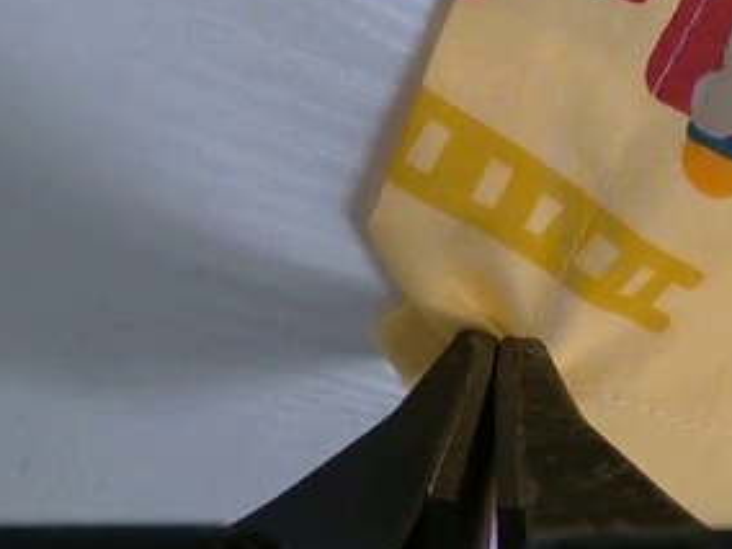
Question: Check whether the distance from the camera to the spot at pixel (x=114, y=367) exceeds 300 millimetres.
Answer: nope

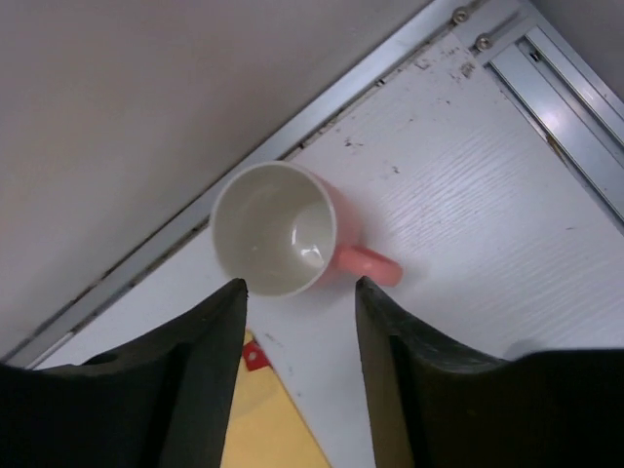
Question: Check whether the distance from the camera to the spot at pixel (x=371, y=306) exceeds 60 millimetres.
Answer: yep

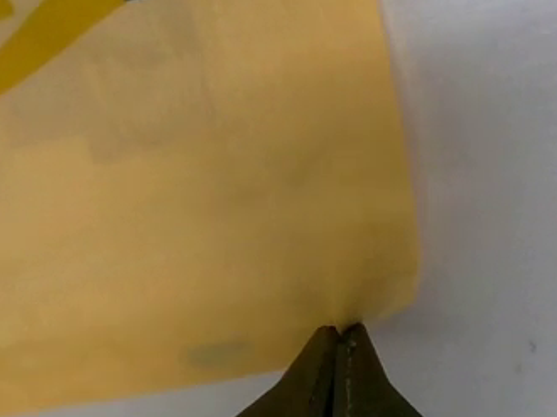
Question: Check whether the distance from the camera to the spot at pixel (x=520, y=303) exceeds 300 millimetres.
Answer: nope

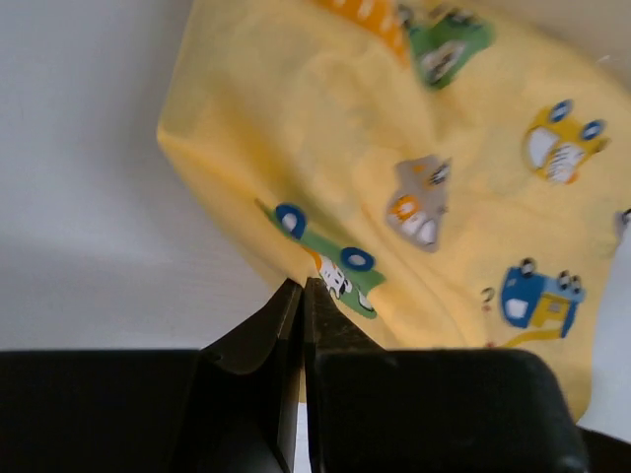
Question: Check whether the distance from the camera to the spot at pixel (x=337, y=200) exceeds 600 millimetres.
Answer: nope

